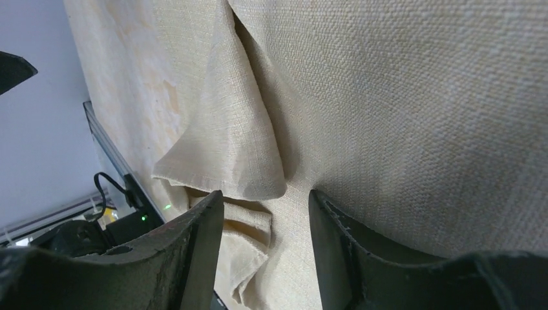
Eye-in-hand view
Q1. How far from the camera would you say the surface at <455, 61> is? No need to be exact.
A1. Around 8 centimeters.

Q2. Between the surface at <112, 149> and the surface at <128, 77>, what's closest to the camera?
A2. The surface at <128, 77>.

Q3. is the surface at <209, 155> further away than 40 centimeters from cam
A3. No.

Q4. How far off is the surface at <523, 171> from whoever took this picture? No need to be exact.
A4. Around 8 centimeters.

Q5. I want to know how far the surface at <185, 172> is from the camera. No need to be exact.
A5. Around 19 centimeters.

Q6. Say the depth of the surface at <358, 166>. No need to be exact.
A6. Around 12 centimeters.

Q7. Estimate the real-world distance between the surface at <358, 166> and the surface at <455, 61>. No need to be exact.
A7. Around 5 centimeters.

